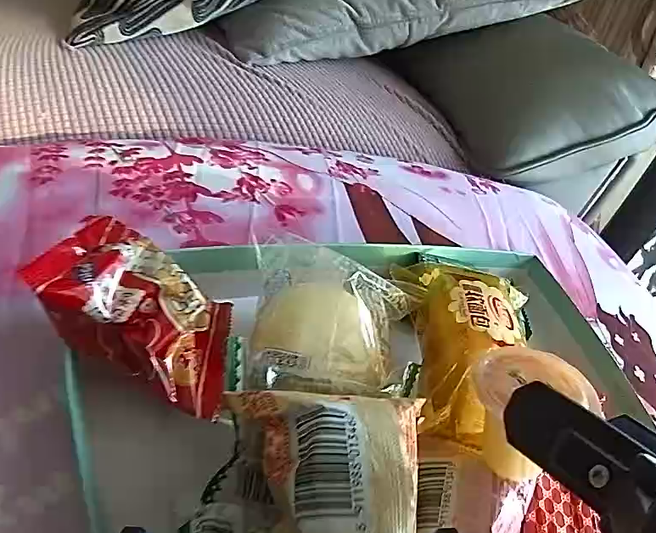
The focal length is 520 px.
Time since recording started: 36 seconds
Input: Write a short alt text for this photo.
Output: Several wrapped snacks sit in a shallow green-edged box on a pink floral cloth.
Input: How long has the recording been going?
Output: 36 seconds
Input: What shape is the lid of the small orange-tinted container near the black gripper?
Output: The lid is round.
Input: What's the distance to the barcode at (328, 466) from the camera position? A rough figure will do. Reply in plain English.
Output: Estimated at 0.13 m.
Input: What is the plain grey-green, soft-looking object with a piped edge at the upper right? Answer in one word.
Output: Cushion
